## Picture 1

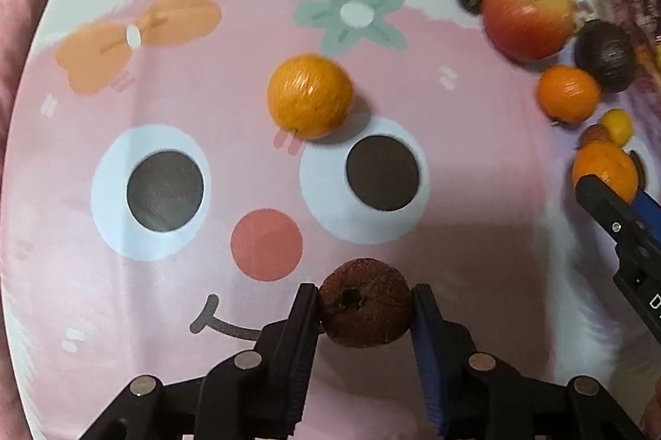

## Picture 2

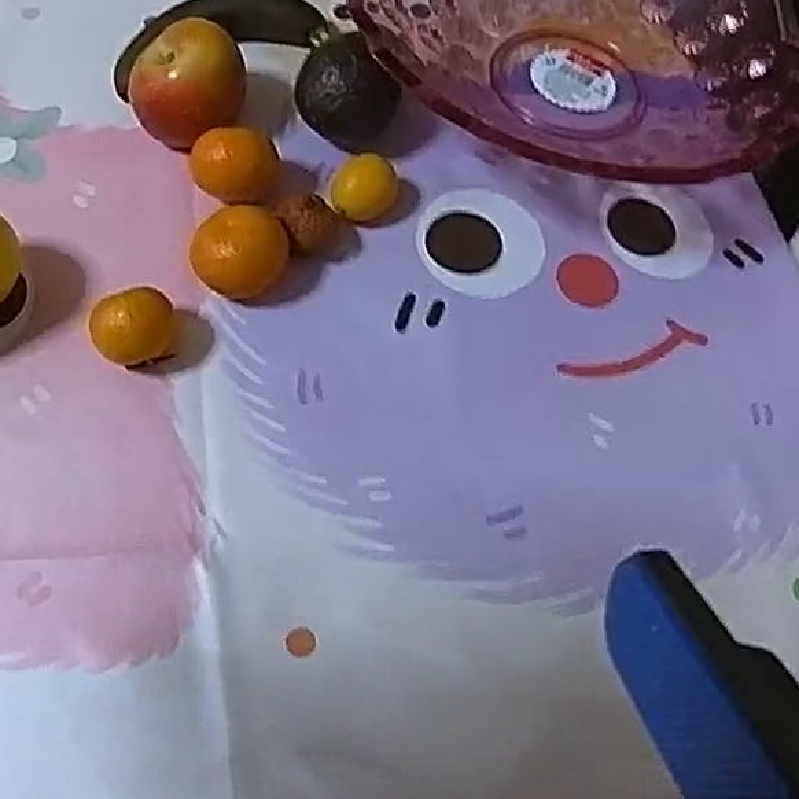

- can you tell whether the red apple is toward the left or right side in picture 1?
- right
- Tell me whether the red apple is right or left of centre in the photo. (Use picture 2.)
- left
